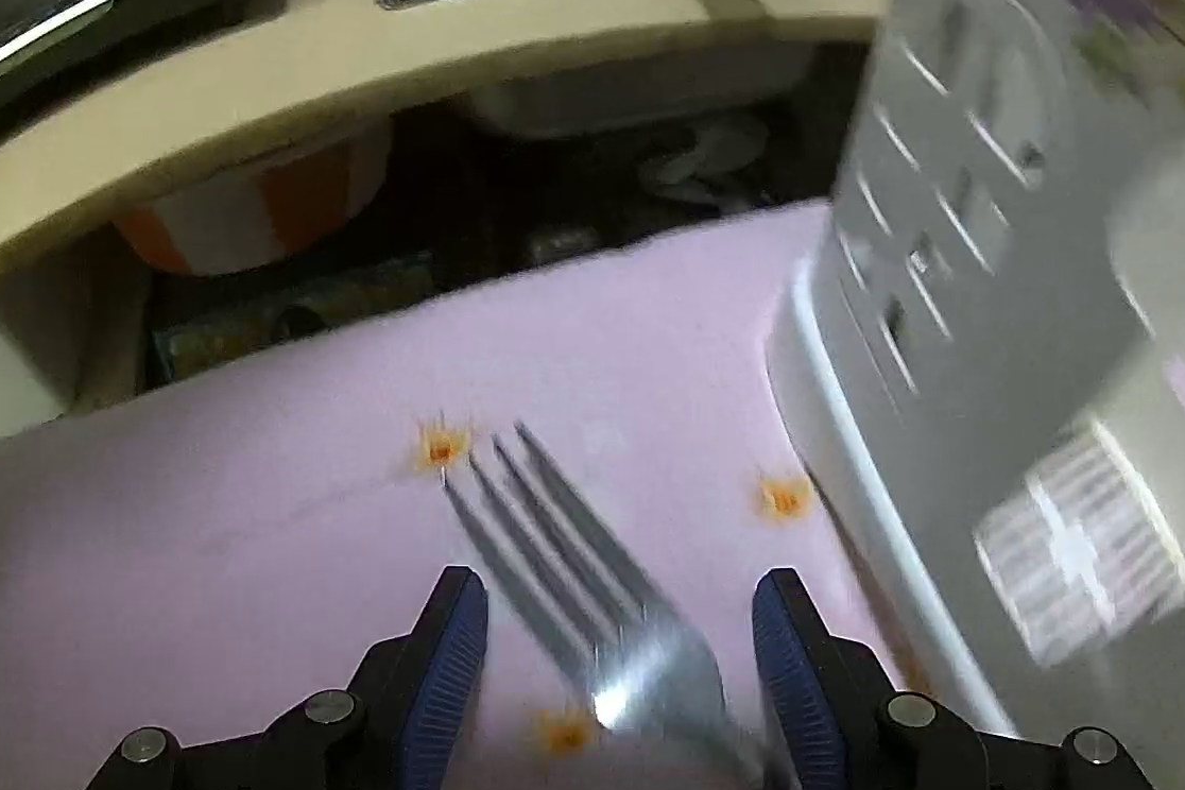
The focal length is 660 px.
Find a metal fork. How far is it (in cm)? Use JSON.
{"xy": [578, 590], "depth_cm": 11.0}
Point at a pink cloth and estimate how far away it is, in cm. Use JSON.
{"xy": [194, 557], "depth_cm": 10.7}
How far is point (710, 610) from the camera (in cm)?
10.9
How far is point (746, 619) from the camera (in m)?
0.109
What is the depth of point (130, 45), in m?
0.254
